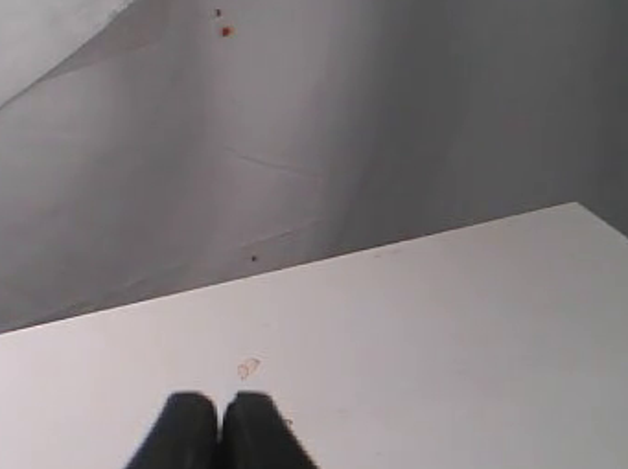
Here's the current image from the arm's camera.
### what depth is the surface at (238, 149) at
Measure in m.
That's 0.966m.

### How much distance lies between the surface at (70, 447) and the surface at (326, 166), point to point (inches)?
They're about 21.5in apart.

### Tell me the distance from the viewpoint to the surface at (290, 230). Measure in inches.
I'd say 39.9in.

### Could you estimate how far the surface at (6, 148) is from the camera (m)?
Its depth is about 0.893m.

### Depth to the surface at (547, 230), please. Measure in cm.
About 69.5cm from the camera.

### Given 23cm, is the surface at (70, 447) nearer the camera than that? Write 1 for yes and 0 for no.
0

